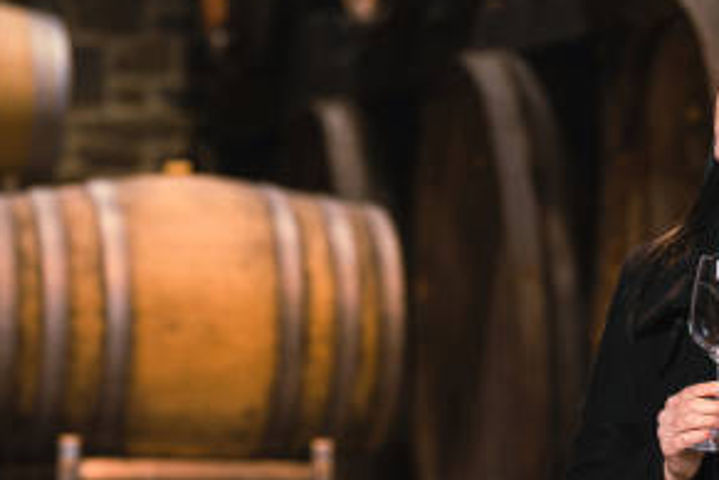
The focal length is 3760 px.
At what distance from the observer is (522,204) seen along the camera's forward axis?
844 centimetres

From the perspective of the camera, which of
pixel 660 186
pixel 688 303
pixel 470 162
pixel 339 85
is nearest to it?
pixel 688 303

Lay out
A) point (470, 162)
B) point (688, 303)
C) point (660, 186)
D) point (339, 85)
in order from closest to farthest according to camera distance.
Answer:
point (688, 303) < point (660, 186) < point (470, 162) < point (339, 85)

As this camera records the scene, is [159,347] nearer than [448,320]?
Yes

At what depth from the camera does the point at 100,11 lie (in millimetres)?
15047

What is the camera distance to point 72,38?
15.0 metres

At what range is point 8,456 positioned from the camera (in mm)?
7818

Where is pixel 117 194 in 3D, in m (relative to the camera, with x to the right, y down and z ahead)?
(-0.49, -0.09, 7.64)

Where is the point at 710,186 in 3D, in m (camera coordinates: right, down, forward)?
(0.32, -0.05, 3.48)

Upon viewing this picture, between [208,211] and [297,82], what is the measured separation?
14.8ft

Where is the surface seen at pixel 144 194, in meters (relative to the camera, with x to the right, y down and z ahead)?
(-0.44, -0.09, 7.65)

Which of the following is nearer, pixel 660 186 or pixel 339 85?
pixel 660 186

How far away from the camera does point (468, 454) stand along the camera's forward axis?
9119 mm

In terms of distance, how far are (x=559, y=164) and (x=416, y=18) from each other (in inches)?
58.9

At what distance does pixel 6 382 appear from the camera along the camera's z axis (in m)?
7.46

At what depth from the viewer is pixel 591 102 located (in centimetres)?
937

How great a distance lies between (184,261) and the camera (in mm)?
7495

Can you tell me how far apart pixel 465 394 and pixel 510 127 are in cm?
95

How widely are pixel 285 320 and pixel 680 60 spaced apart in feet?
3.30

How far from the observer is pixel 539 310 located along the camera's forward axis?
8339mm

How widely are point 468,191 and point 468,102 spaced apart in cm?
39

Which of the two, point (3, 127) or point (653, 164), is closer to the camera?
point (653, 164)

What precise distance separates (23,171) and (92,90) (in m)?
4.38
